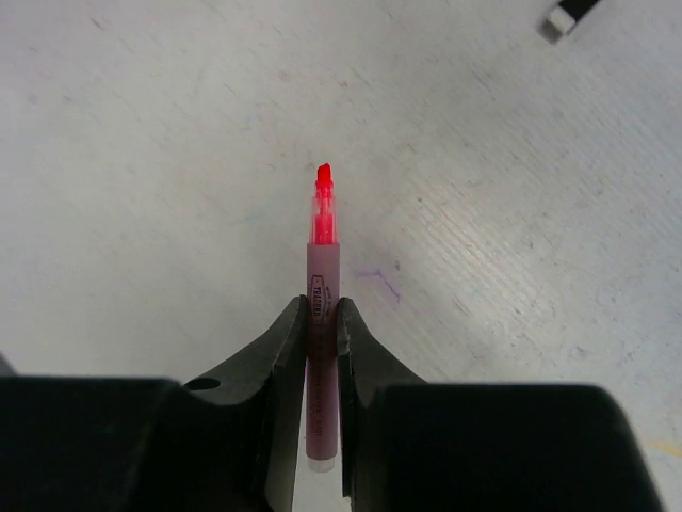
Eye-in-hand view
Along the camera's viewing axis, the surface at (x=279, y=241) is 216 millimeters out.
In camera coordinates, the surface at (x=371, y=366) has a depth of 88 millimeters.
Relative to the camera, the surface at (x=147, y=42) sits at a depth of 222 millimeters.
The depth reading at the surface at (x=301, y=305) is 137 millimeters.
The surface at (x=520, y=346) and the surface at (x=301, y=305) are 121 millimeters apart.
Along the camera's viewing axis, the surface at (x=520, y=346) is 201 millimeters out.
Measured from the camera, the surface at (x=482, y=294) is 203 millimeters away.
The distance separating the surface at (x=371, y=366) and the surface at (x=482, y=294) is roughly 131 millimeters.
